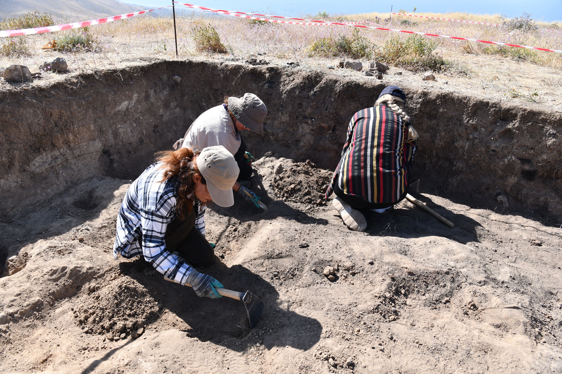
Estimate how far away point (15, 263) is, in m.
3.043
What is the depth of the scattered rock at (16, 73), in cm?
386.9
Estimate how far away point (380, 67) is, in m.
5.117
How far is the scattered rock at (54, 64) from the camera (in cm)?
437.9
